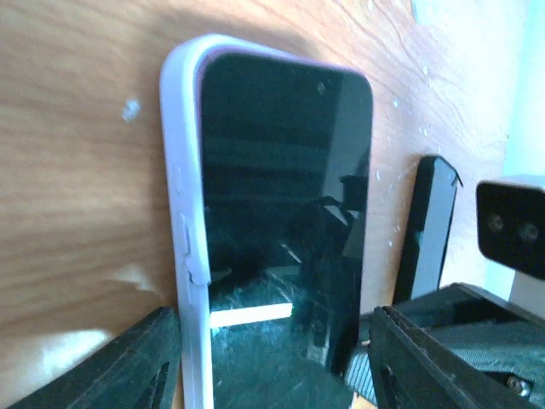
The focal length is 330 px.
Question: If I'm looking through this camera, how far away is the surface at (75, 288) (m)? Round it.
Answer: 0.08 metres.

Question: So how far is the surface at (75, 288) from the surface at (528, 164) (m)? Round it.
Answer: 0.75 metres.

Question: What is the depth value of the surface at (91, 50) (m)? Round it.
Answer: 0.07 metres.

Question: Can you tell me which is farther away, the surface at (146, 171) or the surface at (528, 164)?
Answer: The surface at (528, 164).

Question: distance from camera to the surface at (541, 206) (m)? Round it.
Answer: 0.14 metres.

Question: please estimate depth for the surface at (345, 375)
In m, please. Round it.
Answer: 0.14 metres.

